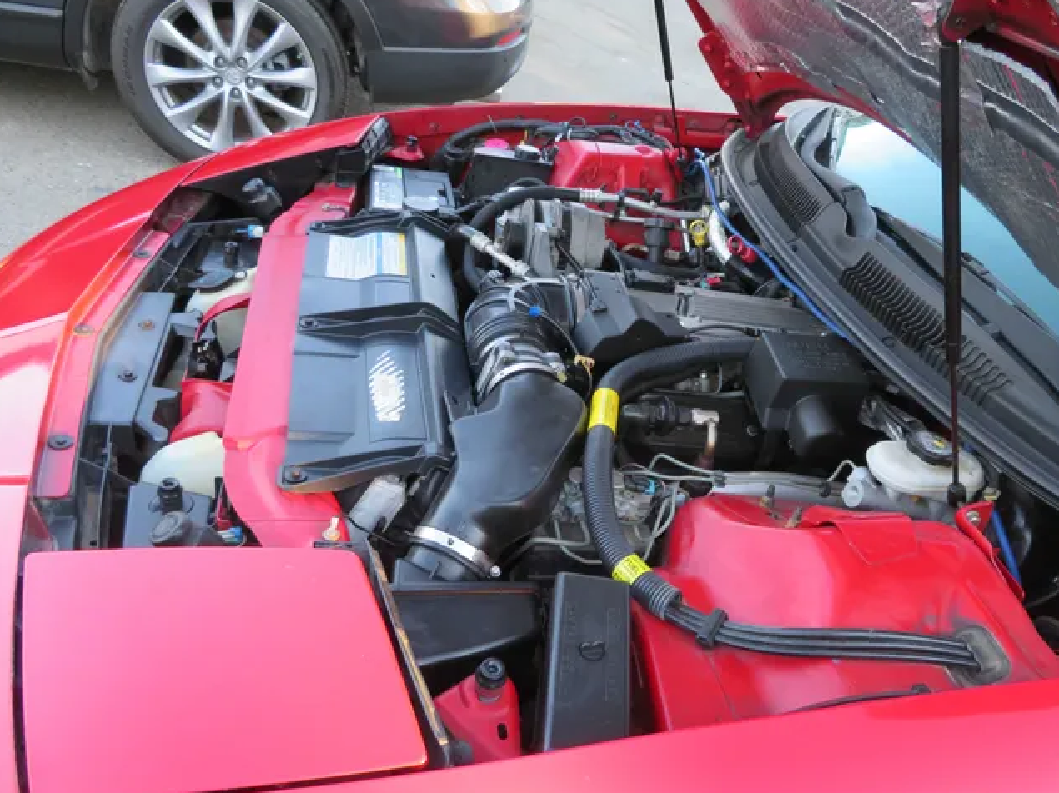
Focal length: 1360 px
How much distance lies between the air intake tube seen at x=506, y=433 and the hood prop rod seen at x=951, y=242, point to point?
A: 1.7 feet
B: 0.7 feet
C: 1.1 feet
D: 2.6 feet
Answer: A
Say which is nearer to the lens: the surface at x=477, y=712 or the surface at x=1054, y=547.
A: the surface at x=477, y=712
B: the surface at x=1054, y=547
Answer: A
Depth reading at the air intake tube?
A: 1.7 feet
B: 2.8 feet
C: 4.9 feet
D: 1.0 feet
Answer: C
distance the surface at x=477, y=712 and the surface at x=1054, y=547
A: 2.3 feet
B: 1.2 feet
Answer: A
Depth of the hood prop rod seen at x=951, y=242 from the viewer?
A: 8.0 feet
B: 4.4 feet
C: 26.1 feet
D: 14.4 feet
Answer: B
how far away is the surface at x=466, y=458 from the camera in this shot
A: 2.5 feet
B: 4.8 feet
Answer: B
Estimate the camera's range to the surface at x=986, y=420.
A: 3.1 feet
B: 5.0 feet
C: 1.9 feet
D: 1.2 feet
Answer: B
